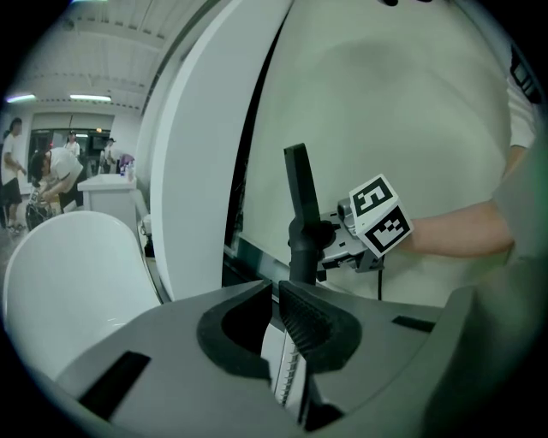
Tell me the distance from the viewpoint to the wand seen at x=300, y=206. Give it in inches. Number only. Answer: 6.6
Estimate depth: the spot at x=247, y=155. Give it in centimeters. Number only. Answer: 38.2
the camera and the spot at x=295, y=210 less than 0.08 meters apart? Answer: No.
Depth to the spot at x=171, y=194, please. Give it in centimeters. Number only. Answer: 26.2
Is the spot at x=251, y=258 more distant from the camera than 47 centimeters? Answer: Yes.
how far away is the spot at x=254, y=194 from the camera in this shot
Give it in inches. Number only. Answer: 15.0
